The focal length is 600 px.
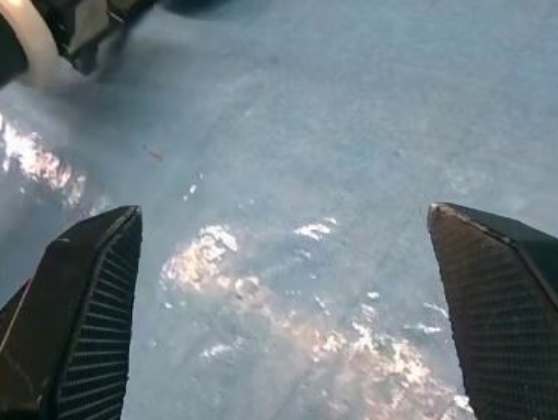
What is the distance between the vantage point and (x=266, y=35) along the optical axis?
23.3 cm

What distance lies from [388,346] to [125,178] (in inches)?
4.93

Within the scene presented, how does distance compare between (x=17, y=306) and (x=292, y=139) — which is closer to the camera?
(x=17, y=306)

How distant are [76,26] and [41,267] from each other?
0.190 metres

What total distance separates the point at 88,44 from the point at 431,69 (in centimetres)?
15.2

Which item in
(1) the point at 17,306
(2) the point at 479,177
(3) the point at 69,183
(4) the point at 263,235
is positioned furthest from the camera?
(3) the point at 69,183

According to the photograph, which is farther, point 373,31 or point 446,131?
point 373,31

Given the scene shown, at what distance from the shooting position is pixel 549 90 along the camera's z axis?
0.164m

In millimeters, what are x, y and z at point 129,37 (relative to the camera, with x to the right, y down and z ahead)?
(-73, -85, 286)

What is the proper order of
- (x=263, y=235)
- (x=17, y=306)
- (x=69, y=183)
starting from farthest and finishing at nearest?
(x=69, y=183)
(x=263, y=235)
(x=17, y=306)

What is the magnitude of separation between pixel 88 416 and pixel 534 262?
57mm

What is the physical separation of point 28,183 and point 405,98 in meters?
0.177

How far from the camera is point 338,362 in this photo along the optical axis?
0.520 feet

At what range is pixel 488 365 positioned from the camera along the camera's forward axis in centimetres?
8.8

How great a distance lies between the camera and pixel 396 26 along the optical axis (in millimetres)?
202

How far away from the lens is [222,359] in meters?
0.174

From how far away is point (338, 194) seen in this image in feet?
0.585

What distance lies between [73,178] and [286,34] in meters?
0.108

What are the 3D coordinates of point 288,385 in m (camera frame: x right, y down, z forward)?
(0.002, 0.045, 0.162)

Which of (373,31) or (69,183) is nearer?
(373,31)

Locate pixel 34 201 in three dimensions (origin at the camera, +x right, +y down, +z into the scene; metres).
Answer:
(-0.108, -0.003, 0.260)

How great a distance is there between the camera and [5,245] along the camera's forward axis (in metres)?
0.256

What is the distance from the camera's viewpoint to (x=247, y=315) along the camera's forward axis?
176 millimetres
